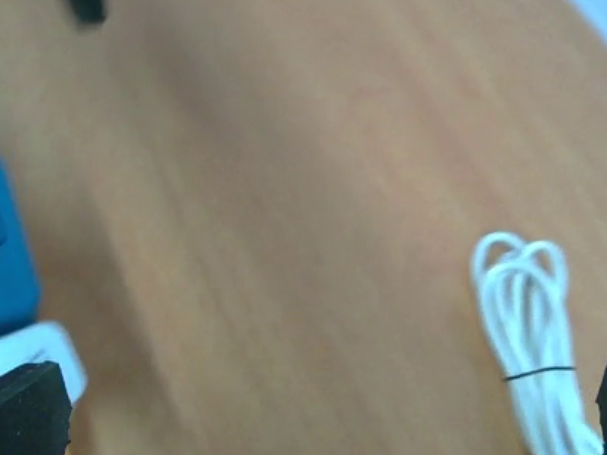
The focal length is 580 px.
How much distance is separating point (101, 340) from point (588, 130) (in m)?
0.42

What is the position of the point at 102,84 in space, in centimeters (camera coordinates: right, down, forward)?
(-11.7, -8.3, 33.8)

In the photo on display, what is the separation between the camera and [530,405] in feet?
1.03

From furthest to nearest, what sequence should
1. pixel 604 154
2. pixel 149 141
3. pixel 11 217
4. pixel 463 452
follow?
pixel 604 154 > pixel 149 141 > pixel 463 452 > pixel 11 217

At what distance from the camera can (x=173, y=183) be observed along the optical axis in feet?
1.07

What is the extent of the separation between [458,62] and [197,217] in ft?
0.88

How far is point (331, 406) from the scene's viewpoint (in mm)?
298

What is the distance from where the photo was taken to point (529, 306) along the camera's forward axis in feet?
1.13

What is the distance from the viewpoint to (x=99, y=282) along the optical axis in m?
0.29

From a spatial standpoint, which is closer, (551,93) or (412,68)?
(412,68)

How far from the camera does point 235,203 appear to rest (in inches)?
13.11

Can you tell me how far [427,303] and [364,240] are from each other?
5.3 cm

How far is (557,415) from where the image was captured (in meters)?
0.31

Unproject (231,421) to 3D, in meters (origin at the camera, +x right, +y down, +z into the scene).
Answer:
(-0.034, 0.090, 0.279)

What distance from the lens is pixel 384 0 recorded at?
0.47 meters

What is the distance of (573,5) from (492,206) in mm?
317

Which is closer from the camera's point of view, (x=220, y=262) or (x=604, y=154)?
(x=220, y=262)

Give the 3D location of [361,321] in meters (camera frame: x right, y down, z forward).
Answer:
(0.032, 0.052, 0.326)

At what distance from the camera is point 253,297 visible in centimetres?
31.1

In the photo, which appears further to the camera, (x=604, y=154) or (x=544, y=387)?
(x=604, y=154)

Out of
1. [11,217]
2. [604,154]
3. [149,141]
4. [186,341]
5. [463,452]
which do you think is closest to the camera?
[11,217]

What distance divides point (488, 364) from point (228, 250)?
0.541 ft

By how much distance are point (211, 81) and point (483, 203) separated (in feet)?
0.66
